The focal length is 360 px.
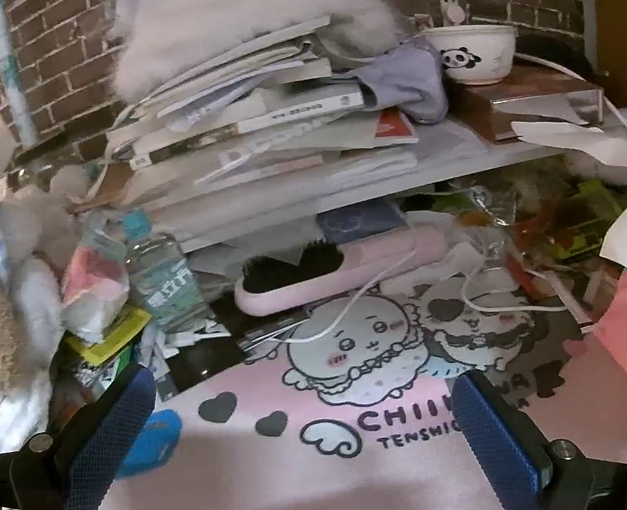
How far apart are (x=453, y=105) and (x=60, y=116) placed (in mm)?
684

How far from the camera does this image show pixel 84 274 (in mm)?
246

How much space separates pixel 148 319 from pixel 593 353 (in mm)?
376

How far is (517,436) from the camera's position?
0.068 m

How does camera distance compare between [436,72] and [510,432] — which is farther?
[436,72]

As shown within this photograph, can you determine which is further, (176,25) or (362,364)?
(176,25)

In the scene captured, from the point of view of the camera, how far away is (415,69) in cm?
32.4

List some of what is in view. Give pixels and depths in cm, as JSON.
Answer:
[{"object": "panda bowl", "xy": [471, 54], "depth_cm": 29.7}, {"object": "hairbrush", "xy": [335, 267], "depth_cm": 29.5}, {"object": "cartoon desk mat", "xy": [300, 482], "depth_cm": 18.2}]

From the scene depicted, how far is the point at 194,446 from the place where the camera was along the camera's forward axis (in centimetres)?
20.7

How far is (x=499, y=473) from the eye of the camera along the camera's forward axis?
0.069 metres

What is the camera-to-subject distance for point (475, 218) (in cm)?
34.8

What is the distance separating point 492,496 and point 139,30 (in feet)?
1.870

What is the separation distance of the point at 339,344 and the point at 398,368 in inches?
1.99

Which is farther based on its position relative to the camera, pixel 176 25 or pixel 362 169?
pixel 176 25

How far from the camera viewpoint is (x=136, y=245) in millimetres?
254

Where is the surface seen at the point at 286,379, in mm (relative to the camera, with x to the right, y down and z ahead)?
(-19, 90, 246)

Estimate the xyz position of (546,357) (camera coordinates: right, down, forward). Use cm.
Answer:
(17.6, 7.5, 21.9)

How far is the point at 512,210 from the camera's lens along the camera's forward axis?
35.1cm
